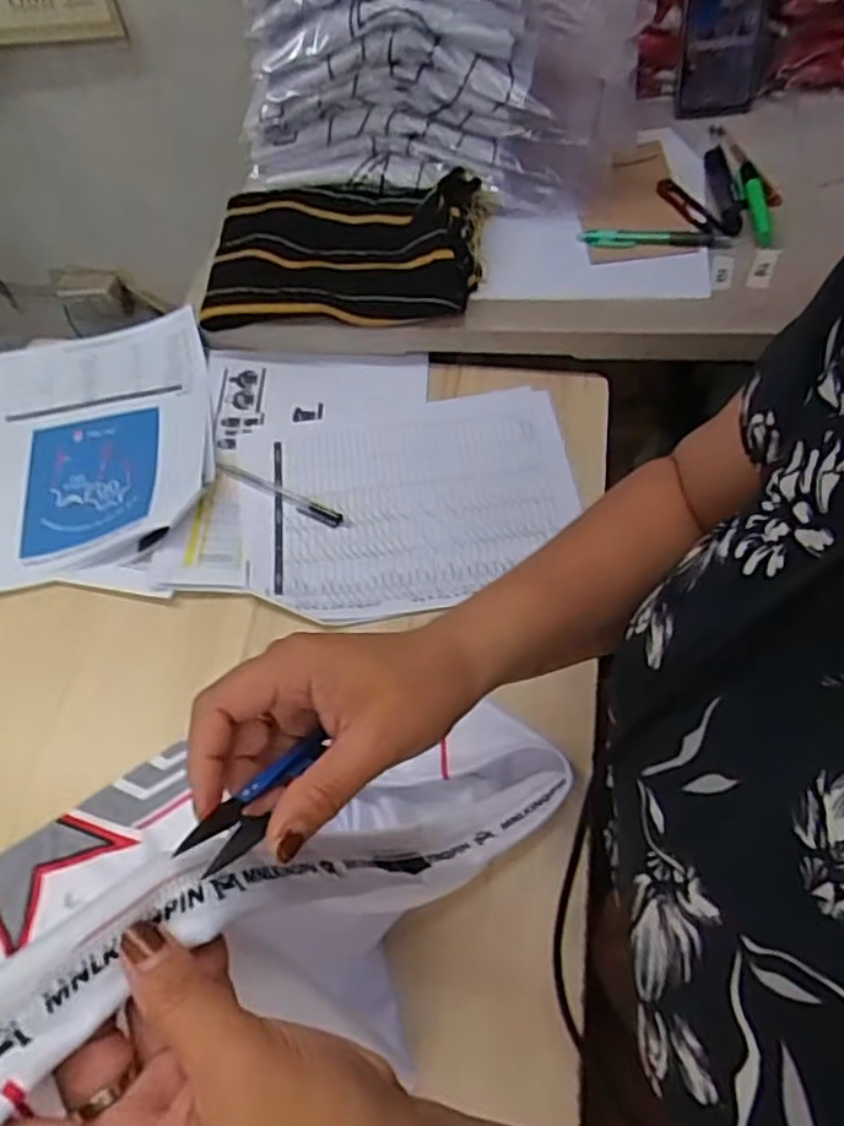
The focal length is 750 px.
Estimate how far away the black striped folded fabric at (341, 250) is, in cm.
73.0
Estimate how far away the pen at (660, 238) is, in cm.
72.4
